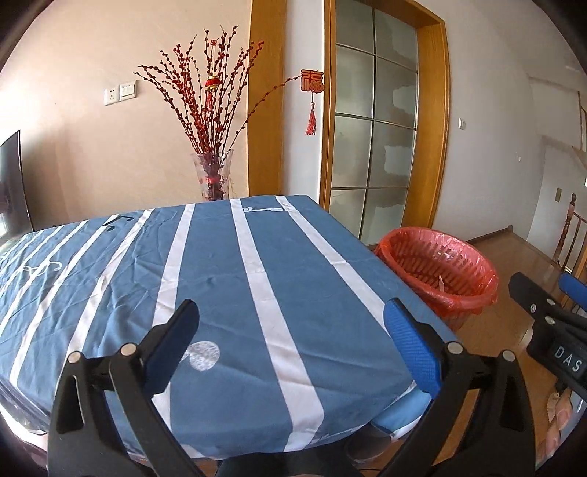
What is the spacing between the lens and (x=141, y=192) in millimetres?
861

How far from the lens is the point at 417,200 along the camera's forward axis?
1.600 m

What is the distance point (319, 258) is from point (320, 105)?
2.877ft

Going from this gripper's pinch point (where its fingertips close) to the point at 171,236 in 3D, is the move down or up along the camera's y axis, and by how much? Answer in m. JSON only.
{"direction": "up", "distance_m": 0.043}

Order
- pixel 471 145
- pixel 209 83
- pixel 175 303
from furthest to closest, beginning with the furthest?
pixel 471 145
pixel 209 83
pixel 175 303

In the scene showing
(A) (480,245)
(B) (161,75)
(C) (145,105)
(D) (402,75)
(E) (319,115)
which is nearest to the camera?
(B) (161,75)

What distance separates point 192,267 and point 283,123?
837 millimetres

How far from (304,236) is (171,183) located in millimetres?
775

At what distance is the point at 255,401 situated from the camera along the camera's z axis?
156mm

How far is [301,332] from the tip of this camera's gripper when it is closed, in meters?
0.121

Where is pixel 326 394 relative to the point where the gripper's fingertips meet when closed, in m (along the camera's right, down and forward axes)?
(0.031, 0.102, 0.034)

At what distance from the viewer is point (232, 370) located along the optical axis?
0.601 feet

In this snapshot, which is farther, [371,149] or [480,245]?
[480,245]

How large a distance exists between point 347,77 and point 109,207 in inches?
61.70

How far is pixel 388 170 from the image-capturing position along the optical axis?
155.8 centimetres

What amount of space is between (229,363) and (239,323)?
0.056m

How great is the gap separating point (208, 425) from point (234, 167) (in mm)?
977

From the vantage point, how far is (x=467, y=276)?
0.424 meters

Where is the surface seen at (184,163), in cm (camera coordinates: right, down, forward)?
(-47.6, -34.0, 87.6)

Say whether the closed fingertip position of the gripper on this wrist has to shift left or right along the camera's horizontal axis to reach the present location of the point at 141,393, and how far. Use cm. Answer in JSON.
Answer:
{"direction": "left", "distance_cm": 4.4}

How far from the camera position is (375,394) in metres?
0.163

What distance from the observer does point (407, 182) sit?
65.55 inches

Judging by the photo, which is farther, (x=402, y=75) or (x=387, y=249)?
(x=402, y=75)

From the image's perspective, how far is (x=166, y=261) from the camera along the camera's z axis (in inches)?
13.34

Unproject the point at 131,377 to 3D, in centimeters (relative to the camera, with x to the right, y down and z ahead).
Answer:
(-5.1, 4.4, 4.8)

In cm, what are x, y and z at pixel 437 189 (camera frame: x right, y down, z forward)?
(108.7, -37.9, 140.0)
